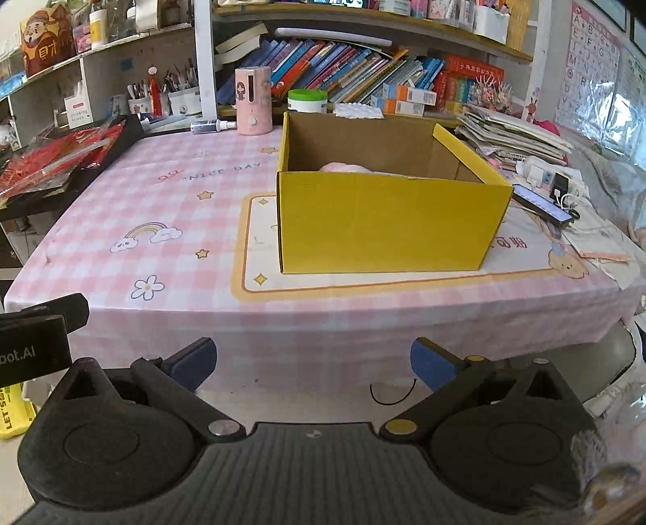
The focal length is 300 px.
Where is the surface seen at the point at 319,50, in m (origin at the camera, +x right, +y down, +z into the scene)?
(0.021, -0.591, 0.664)

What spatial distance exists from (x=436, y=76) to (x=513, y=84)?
297 millimetres

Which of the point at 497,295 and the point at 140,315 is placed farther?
the point at 497,295

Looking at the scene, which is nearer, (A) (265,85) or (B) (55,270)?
(B) (55,270)

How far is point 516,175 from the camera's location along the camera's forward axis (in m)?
0.591

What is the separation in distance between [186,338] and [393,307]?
0.736 ft

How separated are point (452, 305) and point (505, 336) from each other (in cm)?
15.5

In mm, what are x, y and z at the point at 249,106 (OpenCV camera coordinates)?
(-144, -371, 611)

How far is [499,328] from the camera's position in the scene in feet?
1.150

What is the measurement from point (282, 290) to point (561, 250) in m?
0.469

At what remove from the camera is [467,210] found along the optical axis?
10.81 inches

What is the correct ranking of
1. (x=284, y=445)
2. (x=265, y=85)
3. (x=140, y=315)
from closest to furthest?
(x=284, y=445), (x=140, y=315), (x=265, y=85)

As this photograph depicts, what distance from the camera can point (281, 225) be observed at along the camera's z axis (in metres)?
0.278

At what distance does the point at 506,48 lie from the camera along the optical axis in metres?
0.562

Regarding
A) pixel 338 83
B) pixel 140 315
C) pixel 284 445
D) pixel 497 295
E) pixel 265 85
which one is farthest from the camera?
pixel 338 83

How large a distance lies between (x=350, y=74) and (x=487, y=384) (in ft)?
2.829

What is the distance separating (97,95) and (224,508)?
109.7cm

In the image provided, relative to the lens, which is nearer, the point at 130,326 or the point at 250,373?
the point at 130,326

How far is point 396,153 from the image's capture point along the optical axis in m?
0.449

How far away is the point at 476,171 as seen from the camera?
1.055 feet

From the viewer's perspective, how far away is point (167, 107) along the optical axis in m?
0.809

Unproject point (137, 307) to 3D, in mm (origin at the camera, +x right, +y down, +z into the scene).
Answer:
(-186, 41, 282)

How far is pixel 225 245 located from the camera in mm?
359
